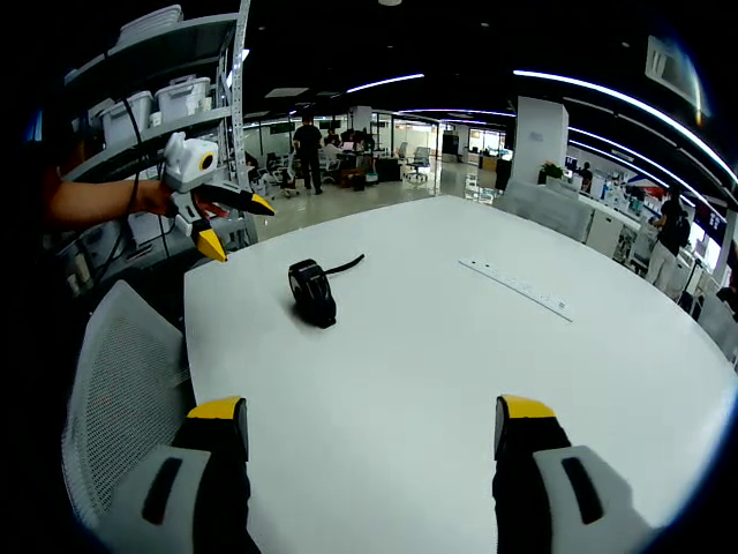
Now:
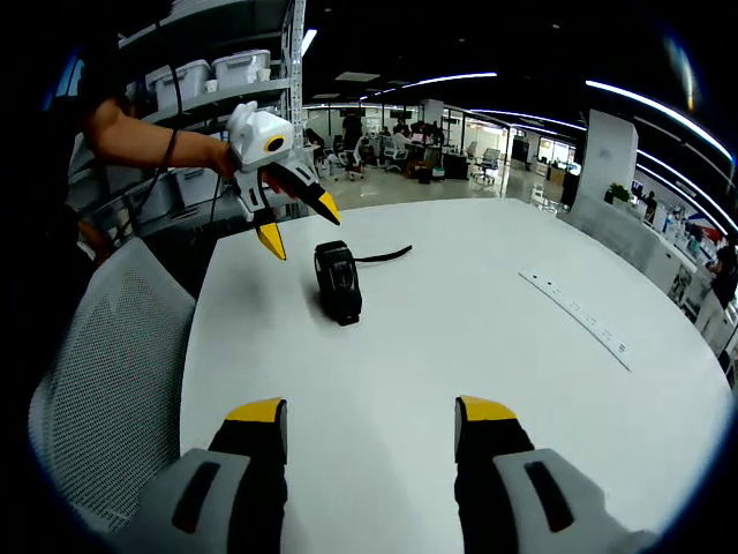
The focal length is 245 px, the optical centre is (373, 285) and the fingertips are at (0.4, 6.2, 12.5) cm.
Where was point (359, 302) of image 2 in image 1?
[334, 307]
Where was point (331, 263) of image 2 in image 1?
[307, 278]
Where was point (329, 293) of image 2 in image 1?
[307, 303]
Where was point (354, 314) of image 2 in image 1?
[332, 317]
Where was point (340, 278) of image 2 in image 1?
[317, 290]
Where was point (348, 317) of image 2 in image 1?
[329, 320]
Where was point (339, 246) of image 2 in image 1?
[310, 263]
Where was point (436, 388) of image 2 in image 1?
[417, 379]
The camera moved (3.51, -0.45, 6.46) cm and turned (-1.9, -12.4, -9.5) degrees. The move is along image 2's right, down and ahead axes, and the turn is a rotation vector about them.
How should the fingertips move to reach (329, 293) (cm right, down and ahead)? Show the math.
Match in image 1: (307, 303)
Lens distortion: small
Without the rotation = (307, 303) rotated by (1.9, 12.4, 9.5) degrees = (360, 288)
Parallax in x = 360 - 329 = 31 px
Pixels from centre = 360 - 373 = -13 px
Depth = (focal length × move right - pixels from centre × move ahead) / parallax = (245 × 3.51 - (-13) × 6.46) / 31 = (859.95 - (-83.98)) / 31 = 943.93 / 31 = 30.4 cm
Right of the camera = (x - centre x) × depth / focal length = (329 - 373) × 30.4 / 245 = -5.5 cm
Down from the camera = (y - centre y) × depth / focal length = (293 - 285) × 30.4 / 245 = 1.0 cm
Offset = (right, down, depth) - fingertips = (-5.5, 1.0, 30.4) - (0.4, 6.2, 12.5) = (-5.9, -5.2, 17.9) cm
If I closed now, would that point be between the fingertips? no
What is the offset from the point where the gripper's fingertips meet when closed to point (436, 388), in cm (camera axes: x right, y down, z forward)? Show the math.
Match in image 1: (417, 379)
Lens distortion: too large to triangulate
Estimated depth ≈ 23.3 cm
Right of the camera ≈ 6.6 cm
Down from the camera ≈ 10.7 cm
Offset = (right, down, depth) - fingertips = (6.6, 10.7, 23.3) - (0.4, 6.2, 12.5) = (6.2, 4.5, 10.8) cm
If I closed now, would that point be between the fingertips? no
